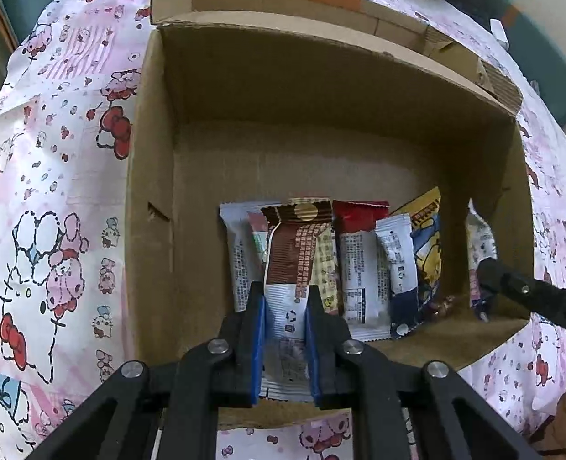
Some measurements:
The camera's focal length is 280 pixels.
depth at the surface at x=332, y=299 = 18.7cm
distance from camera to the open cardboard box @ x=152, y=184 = 12.3cm
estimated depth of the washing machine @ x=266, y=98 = no washing machine visible
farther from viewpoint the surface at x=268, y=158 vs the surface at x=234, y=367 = the surface at x=268, y=158
